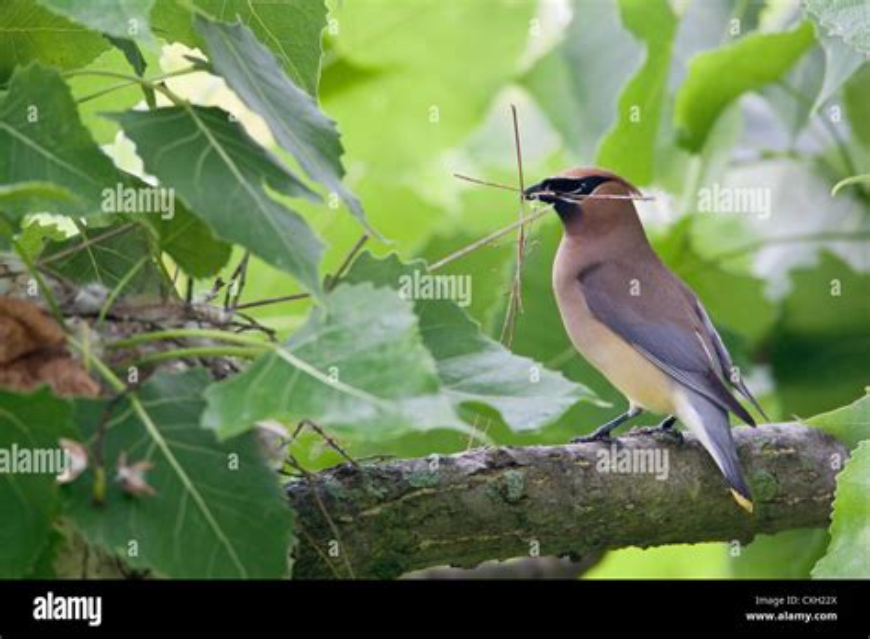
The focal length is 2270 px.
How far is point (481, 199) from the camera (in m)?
1.296
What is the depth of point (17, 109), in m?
0.784
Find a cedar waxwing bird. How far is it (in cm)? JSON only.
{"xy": [641, 320], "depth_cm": 103.6}
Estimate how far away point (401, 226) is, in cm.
129.1
